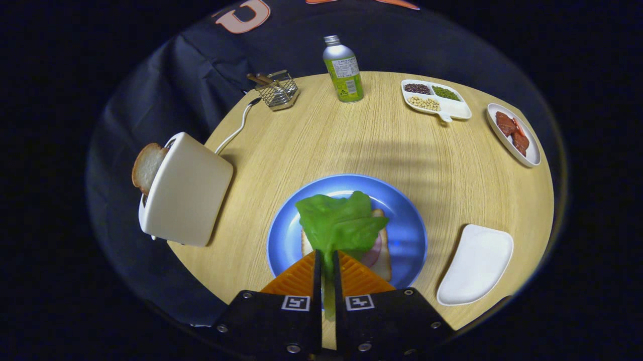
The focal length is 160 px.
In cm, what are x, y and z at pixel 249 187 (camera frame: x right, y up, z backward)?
(-15.3, -0.2, -30.8)

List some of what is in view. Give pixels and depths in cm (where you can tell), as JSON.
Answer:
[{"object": "blue plate", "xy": [406, 220], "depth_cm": 18.5}, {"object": "white toaster", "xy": [187, 190], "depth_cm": 21.8}, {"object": "white tray", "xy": [476, 264]}, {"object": "green bottle", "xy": [344, 70], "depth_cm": 24.1}, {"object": "round wooden table", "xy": [351, 140], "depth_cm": 28.8}, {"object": "wire basket", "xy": [277, 90]}]

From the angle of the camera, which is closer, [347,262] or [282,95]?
[347,262]

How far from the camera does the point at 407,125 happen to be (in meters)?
0.265

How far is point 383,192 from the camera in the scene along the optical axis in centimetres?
20.6

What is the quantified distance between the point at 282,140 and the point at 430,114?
328 millimetres

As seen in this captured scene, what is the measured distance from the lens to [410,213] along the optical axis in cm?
18.0

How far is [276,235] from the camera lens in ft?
0.725

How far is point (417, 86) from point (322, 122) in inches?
10.93

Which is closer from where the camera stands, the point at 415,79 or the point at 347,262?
the point at 347,262

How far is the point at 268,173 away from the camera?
309 millimetres

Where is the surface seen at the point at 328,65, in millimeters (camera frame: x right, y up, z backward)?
(6, 274, -238)

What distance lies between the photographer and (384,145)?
0.264m

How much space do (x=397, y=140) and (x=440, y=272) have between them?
10.05 inches

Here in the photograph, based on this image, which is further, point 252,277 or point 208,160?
point 208,160

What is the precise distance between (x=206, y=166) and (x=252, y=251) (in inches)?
7.94

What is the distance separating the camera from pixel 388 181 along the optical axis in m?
0.235

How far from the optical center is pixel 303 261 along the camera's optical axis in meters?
0.121
